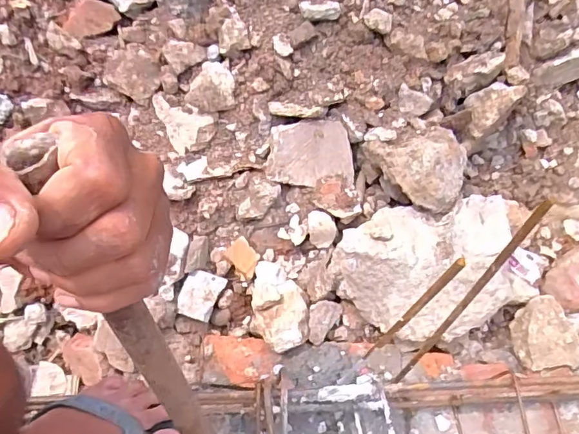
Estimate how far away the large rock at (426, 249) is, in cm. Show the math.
Edges: (336, 291), (535, 291)
True span ≈ 30.3 cm
Apparent span = 535 - 336 = 199 px
Focal length ≈ 490 px
Distance from the camera = focal length * true span / apparent span = 490 * 30.3 / 199 = 74.6 cm
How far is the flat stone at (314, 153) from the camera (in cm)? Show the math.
Edges: (264, 168), (354, 168)
True span ≈ 14.6 cm
Apparent span = 354 - 264 = 90 px
Distance from the camera = focal length * true span / apparent span = 490 * 14.6 / 90 = 79.5 cm
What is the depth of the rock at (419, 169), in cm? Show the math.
Edges: (358, 157), (467, 157)
True span ≈ 16.9 cm
Apparent span = 467 - 358 = 109 px
Distance from the camera = focal length * true span / apparent span = 490 * 16.9 / 109 = 76.0 cm
